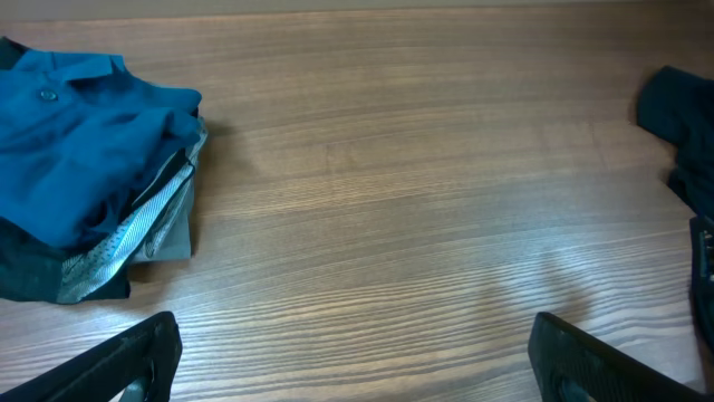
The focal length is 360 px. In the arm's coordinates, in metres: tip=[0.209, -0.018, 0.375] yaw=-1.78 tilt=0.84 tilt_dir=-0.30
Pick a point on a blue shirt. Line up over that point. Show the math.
Blue shirt: pixel (77, 141)
Where the gripper would land: (321, 343)
Offset right in the image ≈ -0.260 m
Offset up in the image ≈ 0.186 m
Image right, in the arm's axes = (cos(yaw), sin(yaw)) = (cos(-1.78), sin(-1.78)) = (-0.208, -0.978)
Image up, in the arm's axes = (-sin(yaw), cos(yaw)) = (0.978, -0.208)
Move = offset right × image right + offset up × image up = -0.260 × (-0.208, -0.978) + 0.186 × (0.978, -0.208) = (0.236, 0.216) m
Target = tip + move = (0.209, -0.018) + (0.236, 0.216) = (0.445, 0.198) m
Distance to move = √(0.236² + 0.216²) = 0.320 m
Lined up before moving (within 0.02 m)? 0.320 ≥ 0.02, so no
